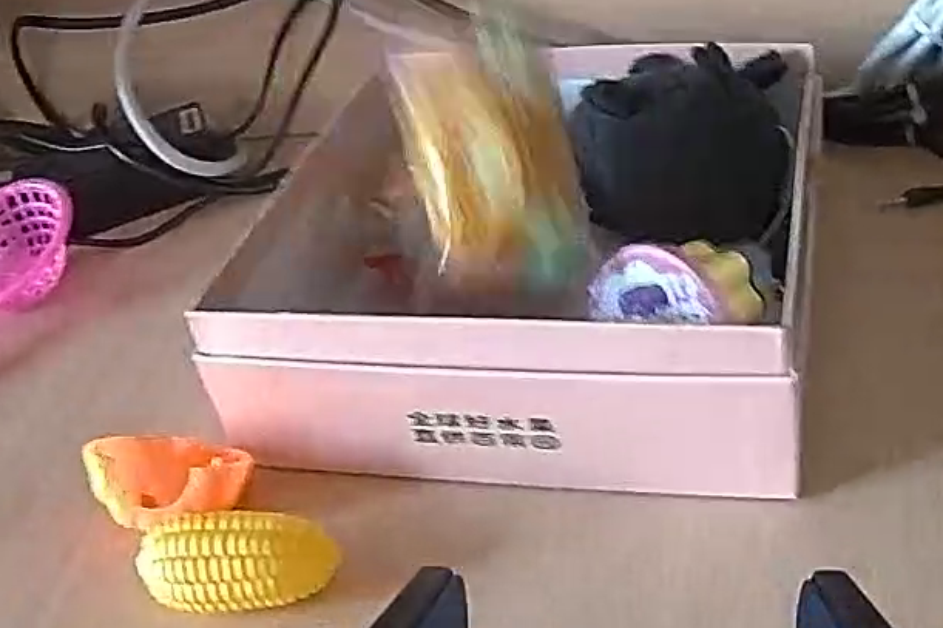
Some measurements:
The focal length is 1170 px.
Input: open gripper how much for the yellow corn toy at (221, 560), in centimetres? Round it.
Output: 3 centimetres
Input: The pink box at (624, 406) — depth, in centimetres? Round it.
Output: 35 centimetres
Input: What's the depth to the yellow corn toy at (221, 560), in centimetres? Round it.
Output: 34 centimetres
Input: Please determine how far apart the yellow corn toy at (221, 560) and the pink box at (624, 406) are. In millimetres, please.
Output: 131 millimetres
